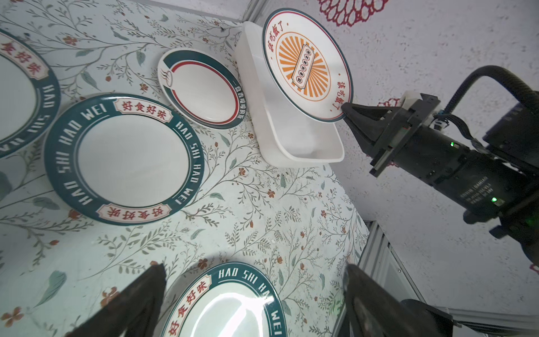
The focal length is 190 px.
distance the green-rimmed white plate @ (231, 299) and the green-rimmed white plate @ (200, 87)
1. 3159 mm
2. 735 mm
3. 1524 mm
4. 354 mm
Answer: 4
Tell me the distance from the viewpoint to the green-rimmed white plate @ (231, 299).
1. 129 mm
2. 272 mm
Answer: 2
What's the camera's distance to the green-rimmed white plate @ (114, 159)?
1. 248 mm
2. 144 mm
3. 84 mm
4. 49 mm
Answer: 1
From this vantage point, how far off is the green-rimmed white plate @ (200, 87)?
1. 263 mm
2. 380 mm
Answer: 2
